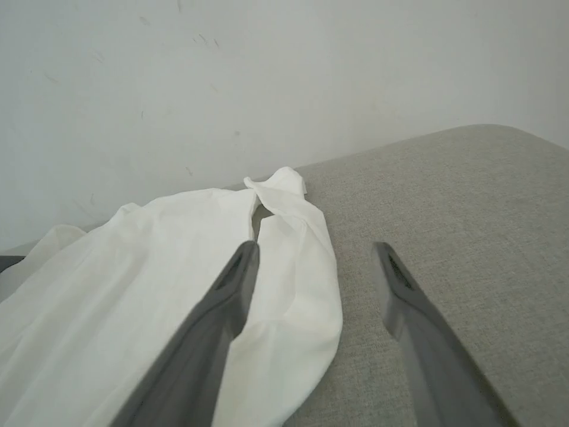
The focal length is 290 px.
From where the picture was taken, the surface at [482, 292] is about 18.2 centimetres away.
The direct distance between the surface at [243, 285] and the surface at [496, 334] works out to 16.3 centimetres.
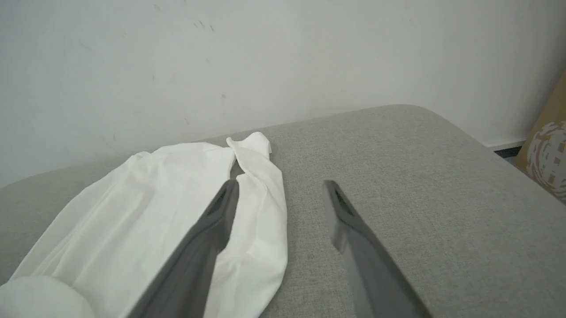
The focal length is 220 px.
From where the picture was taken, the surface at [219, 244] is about 8.3 centimetres away.
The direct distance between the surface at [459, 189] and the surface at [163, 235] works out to 35.2 centimetres.
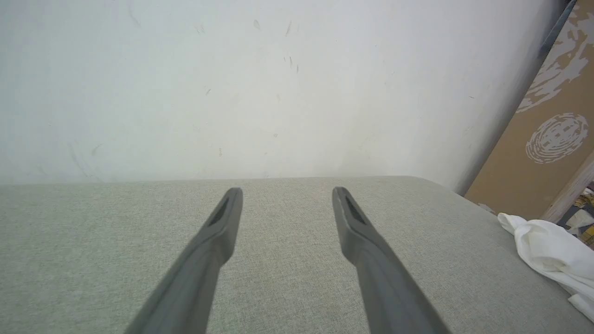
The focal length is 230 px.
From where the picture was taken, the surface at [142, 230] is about 23.2 centimetres away.
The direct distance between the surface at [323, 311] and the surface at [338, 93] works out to 46.9 centimetres.
